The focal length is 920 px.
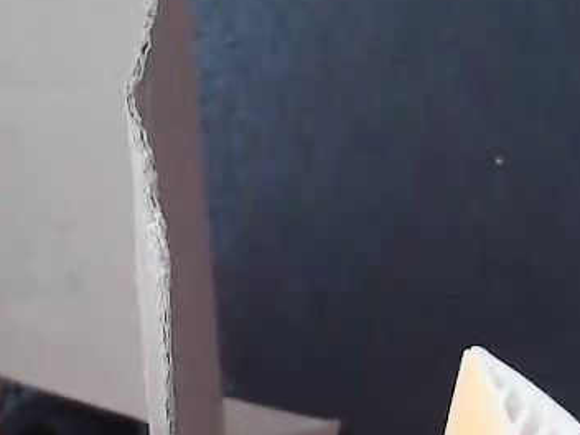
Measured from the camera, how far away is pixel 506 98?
303 millimetres

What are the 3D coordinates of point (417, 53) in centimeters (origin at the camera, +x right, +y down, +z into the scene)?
(4.6, -5.8, 31.6)

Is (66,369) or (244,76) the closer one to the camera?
(66,369)

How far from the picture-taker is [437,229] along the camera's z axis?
0.994 feet

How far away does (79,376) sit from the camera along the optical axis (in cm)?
22.1

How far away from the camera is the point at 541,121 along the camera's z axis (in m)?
0.298

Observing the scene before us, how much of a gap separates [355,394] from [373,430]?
0.014 metres

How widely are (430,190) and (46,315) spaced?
0.144 meters

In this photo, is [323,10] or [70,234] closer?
[70,234]

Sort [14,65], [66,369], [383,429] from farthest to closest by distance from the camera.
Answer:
[383,429] > [66,369] > [14,65]

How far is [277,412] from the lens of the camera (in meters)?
0.296

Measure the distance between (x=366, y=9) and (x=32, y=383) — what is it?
0.181m

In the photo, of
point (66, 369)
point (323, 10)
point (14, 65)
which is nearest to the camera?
point (14, 65)

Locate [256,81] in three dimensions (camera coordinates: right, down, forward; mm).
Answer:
(-12, -50, 333)

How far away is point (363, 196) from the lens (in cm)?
31.3

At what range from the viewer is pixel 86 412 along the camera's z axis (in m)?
0.294

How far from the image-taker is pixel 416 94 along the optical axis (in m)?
0.313

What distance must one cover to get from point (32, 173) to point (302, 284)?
0.136 m

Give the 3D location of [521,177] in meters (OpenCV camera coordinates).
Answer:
(0.079, -0.014, 0.297)

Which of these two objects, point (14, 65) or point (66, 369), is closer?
point (14, 65)

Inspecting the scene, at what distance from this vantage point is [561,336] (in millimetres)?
284

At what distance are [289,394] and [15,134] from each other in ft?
0.500

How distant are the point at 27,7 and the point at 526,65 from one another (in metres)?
0.187
